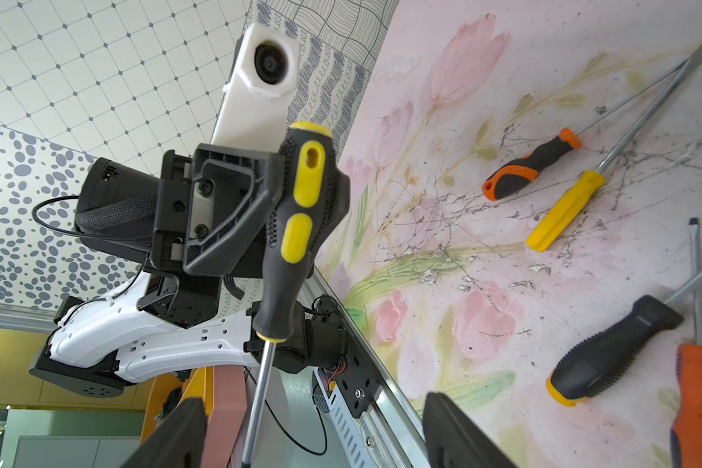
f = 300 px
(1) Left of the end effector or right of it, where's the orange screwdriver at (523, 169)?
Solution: right
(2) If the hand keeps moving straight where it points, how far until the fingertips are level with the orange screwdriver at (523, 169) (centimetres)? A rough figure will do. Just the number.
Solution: 21
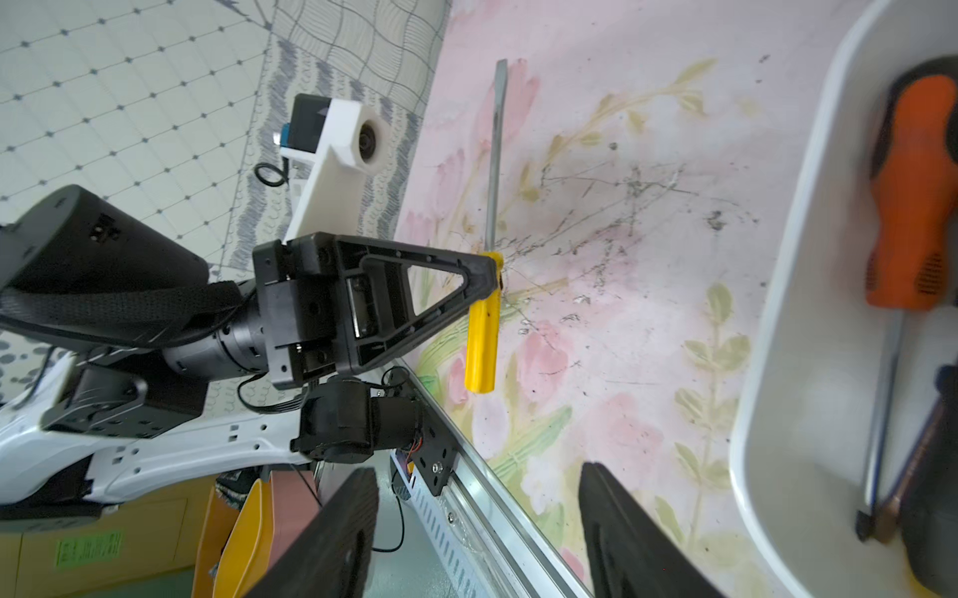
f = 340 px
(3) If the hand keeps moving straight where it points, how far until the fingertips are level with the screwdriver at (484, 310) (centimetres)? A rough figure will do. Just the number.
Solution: 9
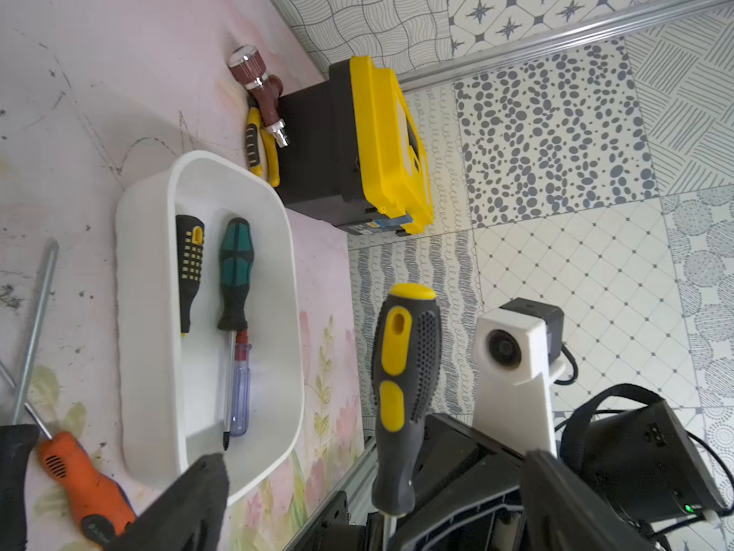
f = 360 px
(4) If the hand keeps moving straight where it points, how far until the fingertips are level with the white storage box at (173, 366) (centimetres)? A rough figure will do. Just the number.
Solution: 11
